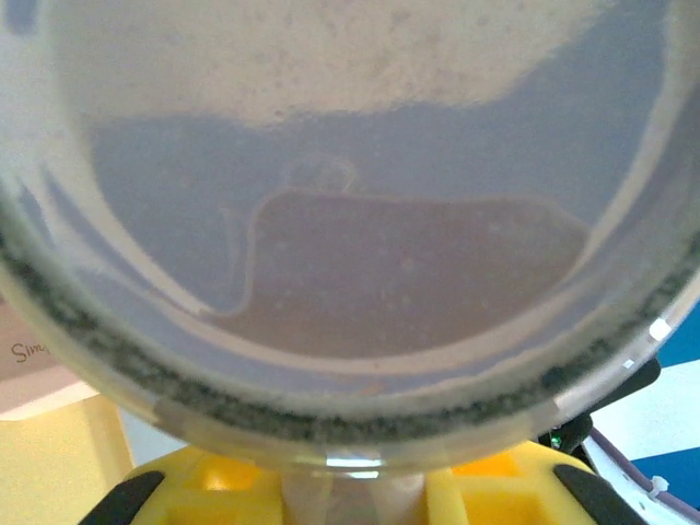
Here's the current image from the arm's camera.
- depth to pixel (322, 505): 5.5 centimeters
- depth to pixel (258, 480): 6.0 centimeters
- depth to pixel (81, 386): 24.1 centimeters
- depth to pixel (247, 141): 6.2 centimeters
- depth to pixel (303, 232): 6.1 centimeters
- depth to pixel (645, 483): 31.0 centimeters
